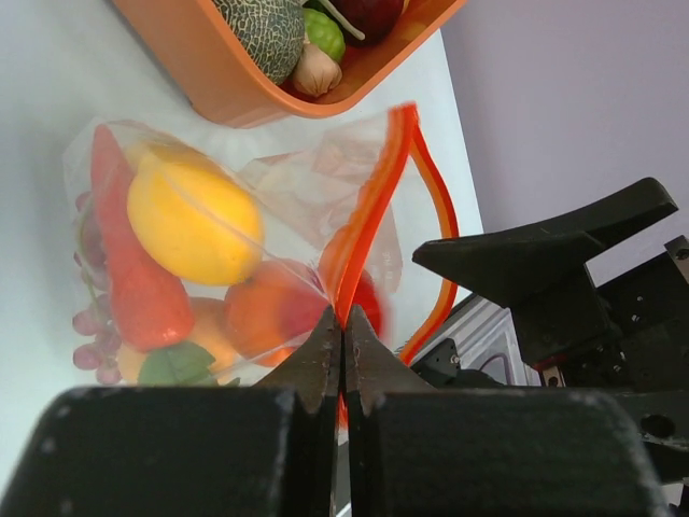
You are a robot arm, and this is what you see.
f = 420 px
Input: Checking: how far is the orange tub at (x=195, y=65) from my camera right now? Give it in cm.
Output: 35
Input: Find the depth of the yellow mango at (x=195, y=215). Give it in cm.
Output: 23
Input: What's the camera depth reading for the green melon at (x=264, y=32)? Give it in cm.
Output: 33
